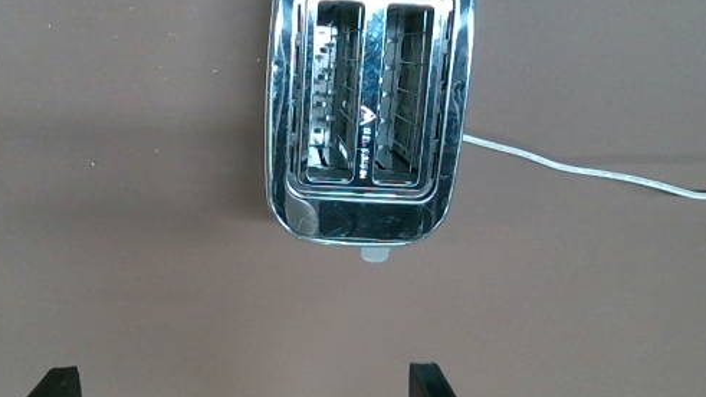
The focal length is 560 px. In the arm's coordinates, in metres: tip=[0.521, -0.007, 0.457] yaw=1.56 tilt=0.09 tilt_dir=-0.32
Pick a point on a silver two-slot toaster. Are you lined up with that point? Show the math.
Silver two-slot toaster: pixel (373, 0)
Spot straight below the gripper: (274, 174)
Offset right in the image ≈ 0.074 m
Offset up in the image ≈ 0.132 m
Image right, in the arm's axes = (cos(yaw), sin(yaw)) = (cos(1.56), sin(1.56)) = (0.011, 1.000)
Image up, in the arm's axes = (-sin(yaw), cos(yaw)) = (-1.000, 0.011)
Move = offset right × image right + offset up × image up = 0.074 × (0.011, 1.000) + 0.132 × (-1.000, 0.011) = (-0.131, 0.075) m
Target = tip + move = (0.521, -0.007) + (-0.131, 0.075) = (0.390, 0.068) m
Length of the move = √((-0.131)² + 0.075²) = 0.151 m
Lined up (within 0.02 m)? 0.151 ≥ 0.02, so no
